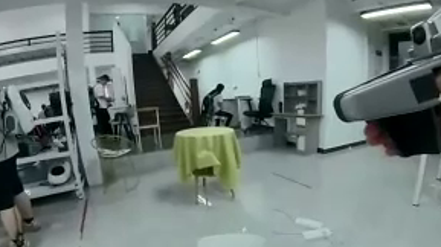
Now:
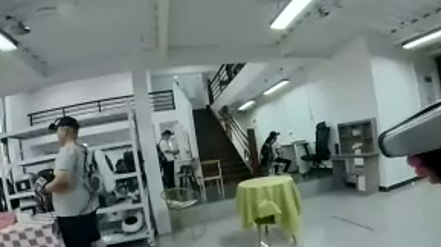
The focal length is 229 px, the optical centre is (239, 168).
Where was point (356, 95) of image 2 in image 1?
[306, 56]
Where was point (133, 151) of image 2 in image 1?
[60, 92]
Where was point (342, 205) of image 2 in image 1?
[281, 162]
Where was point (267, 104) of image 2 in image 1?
[214, 55]
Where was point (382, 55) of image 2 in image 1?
[338, 21]
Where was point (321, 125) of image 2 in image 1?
[267, 82]
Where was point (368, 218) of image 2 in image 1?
[306, 177]
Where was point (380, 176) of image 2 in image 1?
[320, 137]
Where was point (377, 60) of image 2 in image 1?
[333, 24]
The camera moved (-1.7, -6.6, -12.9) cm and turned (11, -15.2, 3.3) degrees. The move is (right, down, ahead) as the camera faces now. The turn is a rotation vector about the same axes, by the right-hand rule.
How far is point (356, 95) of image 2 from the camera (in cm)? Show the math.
Match in image 1: (306, 56)
Lens distortion: too large to triangulate
Depth by eye ≈ 386.0 cm
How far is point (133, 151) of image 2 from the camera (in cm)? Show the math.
Match in image 1: (60, 92)
Lens distortion: too large to triangulate
Depth by eye ≈ 278.6 cm
